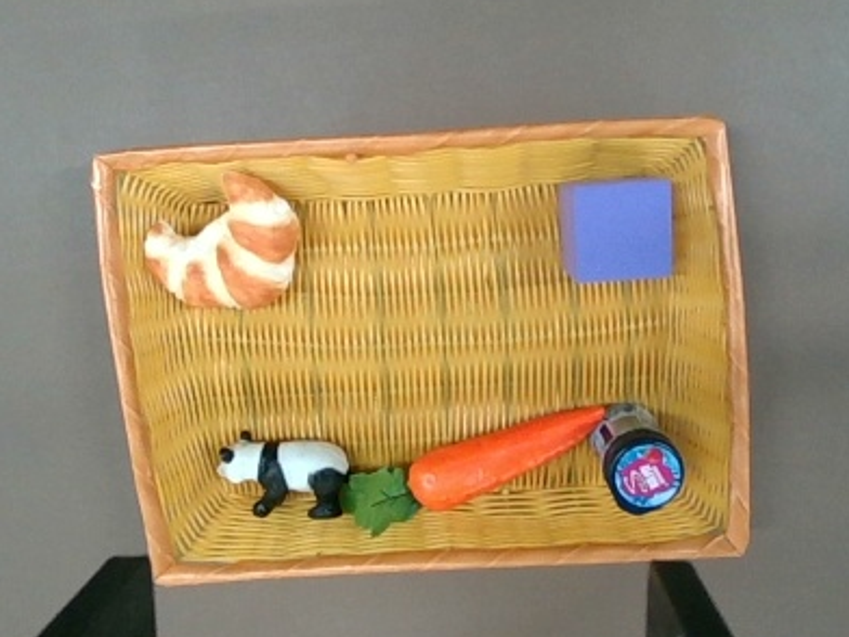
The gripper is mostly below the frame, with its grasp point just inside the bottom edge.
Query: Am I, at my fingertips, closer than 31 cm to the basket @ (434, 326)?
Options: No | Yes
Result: No
